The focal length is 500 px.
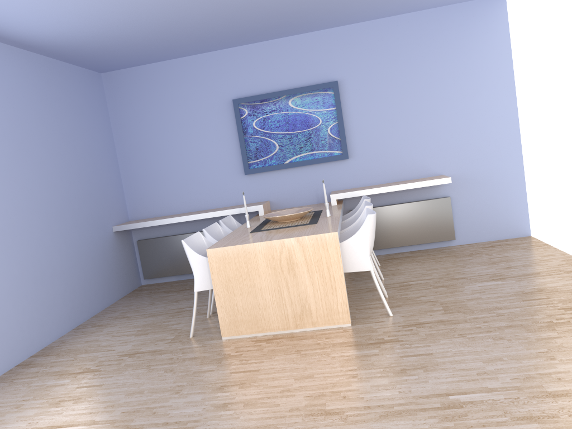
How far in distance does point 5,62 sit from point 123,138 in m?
1.89

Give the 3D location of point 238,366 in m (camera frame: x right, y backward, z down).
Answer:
(-0.31, -3.27, 1.00)

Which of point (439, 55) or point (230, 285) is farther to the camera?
point (439, 55)

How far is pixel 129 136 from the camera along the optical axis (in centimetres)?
616

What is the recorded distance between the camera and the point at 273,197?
602 centimetres

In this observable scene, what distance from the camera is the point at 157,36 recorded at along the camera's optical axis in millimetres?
4910

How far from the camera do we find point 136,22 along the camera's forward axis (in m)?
4.39

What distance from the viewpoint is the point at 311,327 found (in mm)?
3729

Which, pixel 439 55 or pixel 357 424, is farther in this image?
pixel 439 55

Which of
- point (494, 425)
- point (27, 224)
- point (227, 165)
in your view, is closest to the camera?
point (494, 425)

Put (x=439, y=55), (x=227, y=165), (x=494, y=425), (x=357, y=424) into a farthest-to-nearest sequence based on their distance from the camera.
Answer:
1. (x=227, y=165)
2. (x=439, y=55)
3. (x=357, y=424)
4. (x=494, y=425)

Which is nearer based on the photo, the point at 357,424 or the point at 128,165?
the point at 357,424

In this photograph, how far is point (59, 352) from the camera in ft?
13.7

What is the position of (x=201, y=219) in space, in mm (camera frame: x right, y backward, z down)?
(-1054, -6172, 66)

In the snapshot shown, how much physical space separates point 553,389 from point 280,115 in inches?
165

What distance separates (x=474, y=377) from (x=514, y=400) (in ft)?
0.96

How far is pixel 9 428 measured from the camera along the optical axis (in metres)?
2.89

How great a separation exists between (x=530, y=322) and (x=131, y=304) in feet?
13.0

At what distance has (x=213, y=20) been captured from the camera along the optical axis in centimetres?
469

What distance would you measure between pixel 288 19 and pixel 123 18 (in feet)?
5.45

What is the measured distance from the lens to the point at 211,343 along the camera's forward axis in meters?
3.79

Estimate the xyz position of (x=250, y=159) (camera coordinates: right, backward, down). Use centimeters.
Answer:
(-42, -593, -66)

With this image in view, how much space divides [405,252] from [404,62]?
2.18 metres
